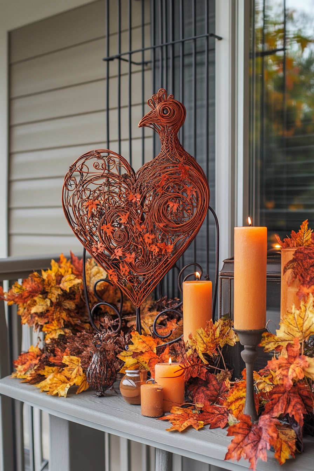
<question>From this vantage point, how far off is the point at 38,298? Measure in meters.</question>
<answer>Depth: 1.75 metres.</answer>
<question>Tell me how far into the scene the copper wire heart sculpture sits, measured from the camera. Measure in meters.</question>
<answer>About 1.56 metres.</answer>
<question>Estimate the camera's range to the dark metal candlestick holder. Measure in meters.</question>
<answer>I'd estimate 1.27 metres.</answer>
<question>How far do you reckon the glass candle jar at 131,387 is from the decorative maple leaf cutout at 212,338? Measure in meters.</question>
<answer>Roughly 0.21 metres in a straight line.</answer>
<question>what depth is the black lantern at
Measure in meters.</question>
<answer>It's about 1.46 metres away.</answer>
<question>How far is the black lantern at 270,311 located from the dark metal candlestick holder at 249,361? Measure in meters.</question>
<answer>I'd say 0.21 metres.</answer>
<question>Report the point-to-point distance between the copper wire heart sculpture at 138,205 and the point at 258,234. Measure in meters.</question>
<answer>My estimate is 0.38 metres.</answer>
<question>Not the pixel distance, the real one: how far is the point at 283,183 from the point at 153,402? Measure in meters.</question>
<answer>They're about 0.87 metres apart.</answer>
